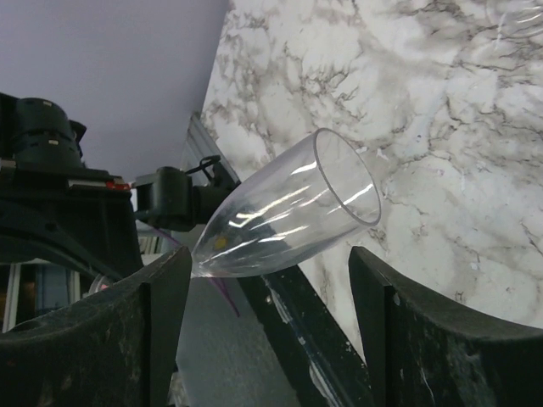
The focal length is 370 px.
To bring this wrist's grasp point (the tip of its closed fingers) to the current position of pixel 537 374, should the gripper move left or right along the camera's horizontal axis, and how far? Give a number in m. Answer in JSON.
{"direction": "right", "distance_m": 0.032}

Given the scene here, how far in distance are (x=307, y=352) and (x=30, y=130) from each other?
1.187 ft

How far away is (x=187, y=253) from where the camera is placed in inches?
5.72

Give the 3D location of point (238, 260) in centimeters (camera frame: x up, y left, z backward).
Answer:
(-3.1, 1.7, -19.8)

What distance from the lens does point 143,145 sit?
806 millimetres

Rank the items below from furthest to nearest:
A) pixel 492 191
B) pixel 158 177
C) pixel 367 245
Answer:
1. pixel 158 177
2. pixel 367 245
3. pixel 492 191

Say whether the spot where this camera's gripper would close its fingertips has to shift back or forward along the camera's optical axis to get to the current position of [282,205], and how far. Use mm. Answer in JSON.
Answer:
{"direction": "forward", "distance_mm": 22}

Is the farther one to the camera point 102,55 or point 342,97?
point 102,55

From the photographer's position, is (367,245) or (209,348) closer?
(367,245)

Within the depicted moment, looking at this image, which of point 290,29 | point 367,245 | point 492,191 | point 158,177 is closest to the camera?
point 492,191

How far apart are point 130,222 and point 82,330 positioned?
0.833 feet

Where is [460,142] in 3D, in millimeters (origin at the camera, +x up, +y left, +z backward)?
(47, -145, -277)

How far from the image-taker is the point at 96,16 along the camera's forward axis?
25.19 inches

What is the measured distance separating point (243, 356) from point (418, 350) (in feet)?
1.79

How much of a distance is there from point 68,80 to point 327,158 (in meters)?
0.67

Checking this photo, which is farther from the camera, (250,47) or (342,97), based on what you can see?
(250,47)

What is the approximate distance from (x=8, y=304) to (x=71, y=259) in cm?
257.9

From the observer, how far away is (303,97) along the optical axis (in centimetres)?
45.7

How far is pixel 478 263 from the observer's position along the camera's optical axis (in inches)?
10.26

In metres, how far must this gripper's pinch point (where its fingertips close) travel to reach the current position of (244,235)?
0.04

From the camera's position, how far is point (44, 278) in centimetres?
251.6

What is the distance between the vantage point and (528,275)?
23.2 cm

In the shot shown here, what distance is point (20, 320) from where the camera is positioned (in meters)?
2.22

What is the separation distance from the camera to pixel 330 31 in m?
0.41

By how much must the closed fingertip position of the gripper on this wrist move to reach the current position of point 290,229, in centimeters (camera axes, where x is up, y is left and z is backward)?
(0.8, -0.9, -2.1)

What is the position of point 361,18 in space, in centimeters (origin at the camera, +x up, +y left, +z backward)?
(19.0, -9.2, -37.4)

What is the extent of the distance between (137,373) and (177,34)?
72.7cm
